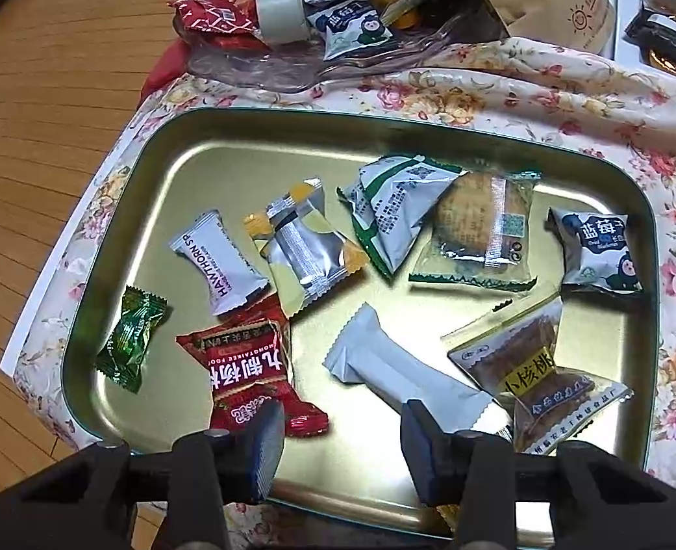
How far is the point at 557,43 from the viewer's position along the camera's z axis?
0.878 feet

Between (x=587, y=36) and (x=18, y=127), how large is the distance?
107.0cm

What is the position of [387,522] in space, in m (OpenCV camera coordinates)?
(0.023, 0.117, 0.209)

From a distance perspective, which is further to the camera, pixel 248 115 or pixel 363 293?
pixel 248 115

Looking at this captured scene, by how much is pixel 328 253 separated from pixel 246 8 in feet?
0.779

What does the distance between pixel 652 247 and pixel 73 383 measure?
1.070 feet

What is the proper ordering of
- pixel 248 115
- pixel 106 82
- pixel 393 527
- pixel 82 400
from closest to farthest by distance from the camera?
pixel 393 527
pixel 82 400
pixel 248 115
pixel 106 82

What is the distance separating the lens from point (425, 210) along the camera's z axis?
0.246 metres

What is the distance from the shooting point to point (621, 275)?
0.715 ft

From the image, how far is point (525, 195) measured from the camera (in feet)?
0.852

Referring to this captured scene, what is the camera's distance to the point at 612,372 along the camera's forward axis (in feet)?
0.720

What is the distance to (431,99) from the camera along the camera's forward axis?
11.95 inches

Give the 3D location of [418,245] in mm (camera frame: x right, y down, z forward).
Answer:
(44, -16, 262)

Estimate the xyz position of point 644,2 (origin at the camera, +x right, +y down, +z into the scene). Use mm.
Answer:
(265, -242, 311)

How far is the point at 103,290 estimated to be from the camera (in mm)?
266

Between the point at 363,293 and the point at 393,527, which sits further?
the point at 363,293

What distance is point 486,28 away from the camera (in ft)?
0.956

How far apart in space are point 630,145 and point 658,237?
0.072 m

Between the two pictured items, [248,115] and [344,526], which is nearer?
[344,526]

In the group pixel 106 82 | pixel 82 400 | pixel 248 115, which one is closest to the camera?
pixel 82 400

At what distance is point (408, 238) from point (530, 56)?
0.143 meters

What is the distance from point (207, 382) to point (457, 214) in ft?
0.528

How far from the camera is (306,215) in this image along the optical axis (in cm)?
26.3
